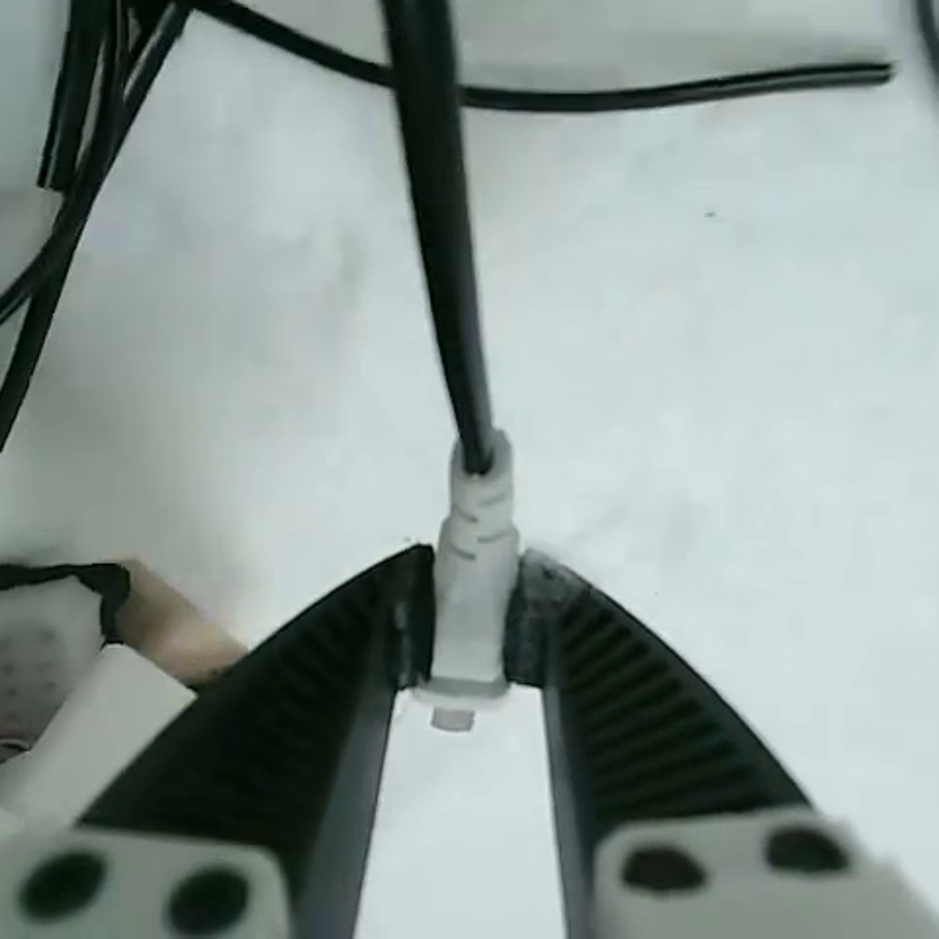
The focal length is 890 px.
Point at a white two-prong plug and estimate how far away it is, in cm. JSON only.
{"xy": [470, 576], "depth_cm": 12.3}
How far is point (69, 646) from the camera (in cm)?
21.3
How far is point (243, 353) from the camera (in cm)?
18.6
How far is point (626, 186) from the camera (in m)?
0.162
